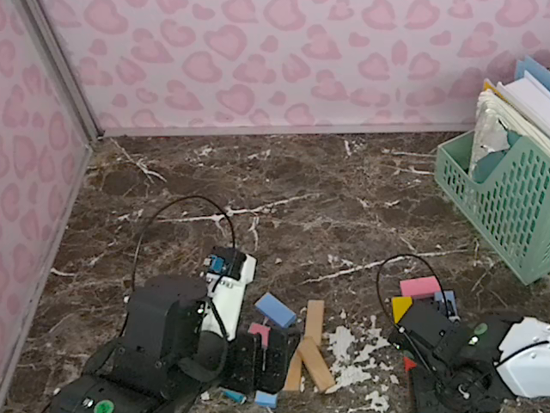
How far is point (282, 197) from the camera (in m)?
1.138
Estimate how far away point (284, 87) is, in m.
1.207
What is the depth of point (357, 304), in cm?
100.1
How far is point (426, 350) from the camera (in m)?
0.716
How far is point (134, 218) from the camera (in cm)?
111.8
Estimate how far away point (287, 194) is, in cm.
114.3
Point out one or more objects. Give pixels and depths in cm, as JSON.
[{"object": "green plastic file basket", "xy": [541, 215], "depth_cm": 89.6}, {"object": "white papers stack", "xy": [509, 107], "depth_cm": 89.7}, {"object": "upright wooden block", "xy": [315, 306], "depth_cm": 98.6}]
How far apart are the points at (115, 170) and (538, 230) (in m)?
0.767
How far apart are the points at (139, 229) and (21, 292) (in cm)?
20.9
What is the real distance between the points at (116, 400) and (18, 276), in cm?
63.1
